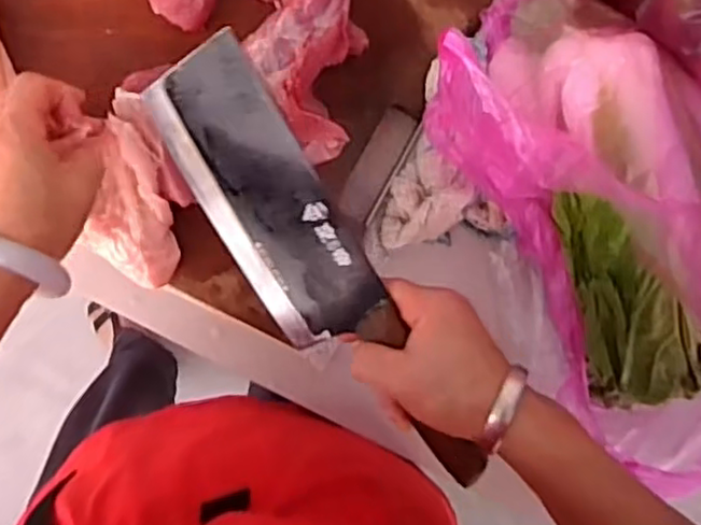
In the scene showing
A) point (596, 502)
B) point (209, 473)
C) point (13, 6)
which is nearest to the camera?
point (596, 502)

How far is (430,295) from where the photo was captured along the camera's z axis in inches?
16.60

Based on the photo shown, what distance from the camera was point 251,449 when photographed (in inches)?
18.55

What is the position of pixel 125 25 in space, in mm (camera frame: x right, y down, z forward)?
(-153, -162, 507)

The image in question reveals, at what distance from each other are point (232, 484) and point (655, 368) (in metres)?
0.295

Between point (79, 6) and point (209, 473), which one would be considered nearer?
point (209, 473)

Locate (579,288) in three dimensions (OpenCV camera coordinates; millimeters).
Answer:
(160, 18, 522)

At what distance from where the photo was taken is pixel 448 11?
540mm

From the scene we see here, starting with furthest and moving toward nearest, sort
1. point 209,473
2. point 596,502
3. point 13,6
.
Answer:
point 13,6
point 209,473
point 596,502

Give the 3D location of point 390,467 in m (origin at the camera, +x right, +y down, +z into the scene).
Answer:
(0.028, 0.145, 0.526)

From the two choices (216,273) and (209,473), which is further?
(216,273)

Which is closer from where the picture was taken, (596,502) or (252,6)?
(596,502)

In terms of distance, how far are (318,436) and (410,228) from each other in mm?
164

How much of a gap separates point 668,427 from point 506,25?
0.312 m

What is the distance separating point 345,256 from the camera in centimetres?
42.8

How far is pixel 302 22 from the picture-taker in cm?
49.3

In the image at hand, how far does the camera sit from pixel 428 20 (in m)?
0.540

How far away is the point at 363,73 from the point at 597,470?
0.314m

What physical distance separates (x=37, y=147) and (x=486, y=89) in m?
0.250

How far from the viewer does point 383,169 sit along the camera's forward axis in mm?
565

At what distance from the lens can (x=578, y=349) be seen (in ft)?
1.821

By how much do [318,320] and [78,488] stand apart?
0.187m

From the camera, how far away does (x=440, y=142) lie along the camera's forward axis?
1.676ft
